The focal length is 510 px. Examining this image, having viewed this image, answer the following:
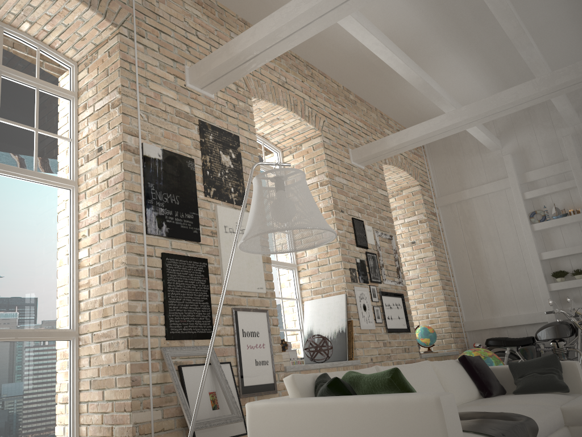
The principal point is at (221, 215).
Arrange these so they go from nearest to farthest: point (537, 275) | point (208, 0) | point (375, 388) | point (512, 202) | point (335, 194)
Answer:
point (375, 388) < point (208, 0) < point (335, 194) < point (537, 275) < point (512, 202)

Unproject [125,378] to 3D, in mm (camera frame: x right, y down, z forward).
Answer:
(-670, 1137, 3543)

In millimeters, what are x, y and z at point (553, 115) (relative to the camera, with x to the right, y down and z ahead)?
(5442, -1638, 8303)

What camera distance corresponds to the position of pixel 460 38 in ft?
22.1

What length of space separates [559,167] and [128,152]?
288 inches

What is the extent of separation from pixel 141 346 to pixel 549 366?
345cm

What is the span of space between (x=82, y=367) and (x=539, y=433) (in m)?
3.08

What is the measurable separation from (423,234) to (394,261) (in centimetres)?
180

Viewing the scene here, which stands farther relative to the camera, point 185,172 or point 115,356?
point 185,172

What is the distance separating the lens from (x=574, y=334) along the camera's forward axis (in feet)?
24.0

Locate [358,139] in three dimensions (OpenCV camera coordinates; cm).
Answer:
(203, -113, 750)

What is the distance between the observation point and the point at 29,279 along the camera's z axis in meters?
3.90

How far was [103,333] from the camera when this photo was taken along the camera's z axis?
3.80 metres

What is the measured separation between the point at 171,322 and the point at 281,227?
2036 mm

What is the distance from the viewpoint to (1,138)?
4044mm

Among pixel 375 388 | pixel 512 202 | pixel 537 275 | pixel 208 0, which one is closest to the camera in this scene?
pixel 375 388

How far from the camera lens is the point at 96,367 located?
3.80 m

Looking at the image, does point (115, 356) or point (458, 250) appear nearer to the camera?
point (115, 356)

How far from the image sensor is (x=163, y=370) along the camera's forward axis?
3.73 metres

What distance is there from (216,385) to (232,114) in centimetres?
270

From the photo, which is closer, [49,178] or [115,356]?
[115,356]

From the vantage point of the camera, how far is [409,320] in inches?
280

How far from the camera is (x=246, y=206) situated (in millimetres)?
5020
